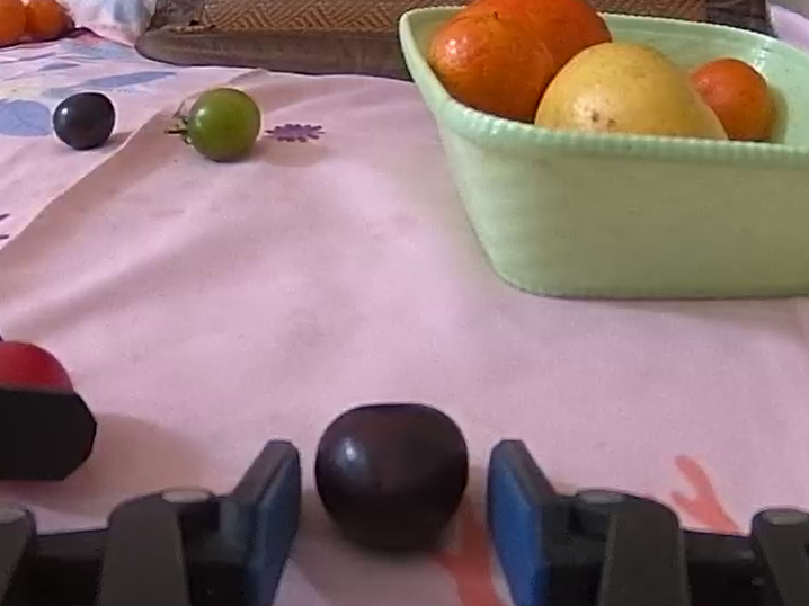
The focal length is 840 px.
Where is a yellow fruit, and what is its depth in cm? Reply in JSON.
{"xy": [627, 95], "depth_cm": 22.0}
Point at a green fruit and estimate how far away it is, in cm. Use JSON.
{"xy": [225, 123], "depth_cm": 31.2}
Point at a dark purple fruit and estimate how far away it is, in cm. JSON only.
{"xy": [391, 473], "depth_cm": 14.8}
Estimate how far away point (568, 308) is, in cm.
23.0
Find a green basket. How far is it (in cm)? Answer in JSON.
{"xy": [687, 226], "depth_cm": 21.5}
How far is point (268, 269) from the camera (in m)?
0.244
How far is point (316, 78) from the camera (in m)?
0.423
